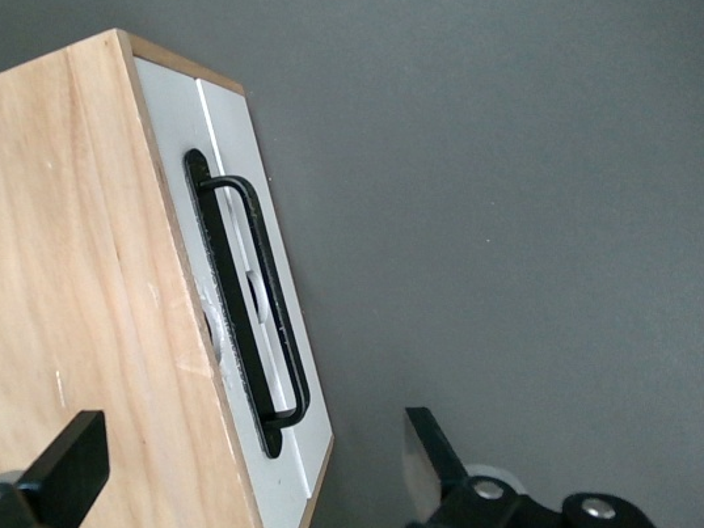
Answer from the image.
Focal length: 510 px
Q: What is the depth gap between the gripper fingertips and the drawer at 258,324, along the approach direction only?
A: Still 17.1 centimetres.
